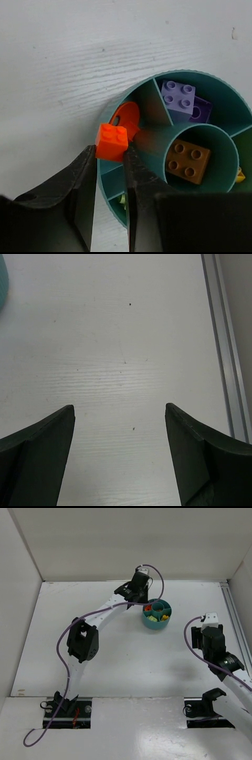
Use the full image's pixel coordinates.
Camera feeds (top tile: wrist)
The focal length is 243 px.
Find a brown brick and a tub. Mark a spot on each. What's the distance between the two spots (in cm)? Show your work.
Brown brick: at (187, 160), depth ≈ 21.0 cm
Tub: at (210, 76), depth ≈ 20.1 cm
Difference in the image plane ≈ 7.3 cm
Depth difference = 21.0 - 20.1 = 0.9 cm
Total distance = sqrt(difference in the image plane^2 + depth difference^2) = sqrt(7.3^2 + 0.9^2) = 7.4 cm
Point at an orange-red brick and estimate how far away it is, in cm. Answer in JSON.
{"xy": [111, 141], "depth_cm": 13.8}
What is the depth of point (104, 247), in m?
0.29
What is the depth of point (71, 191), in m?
0.08
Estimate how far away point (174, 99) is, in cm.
22.2
